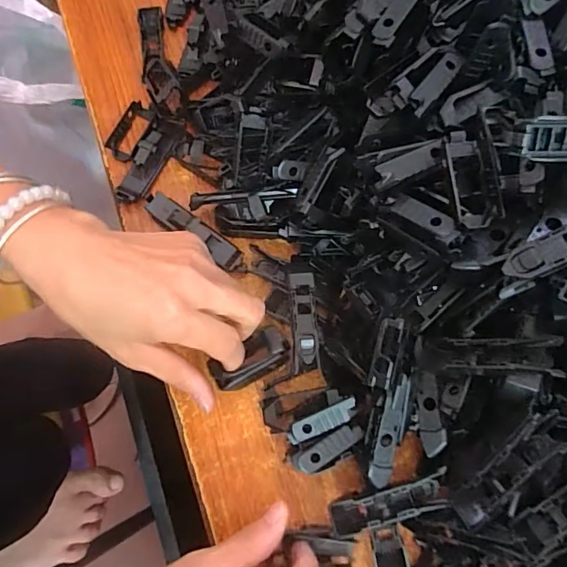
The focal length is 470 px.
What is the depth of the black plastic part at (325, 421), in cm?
26.8
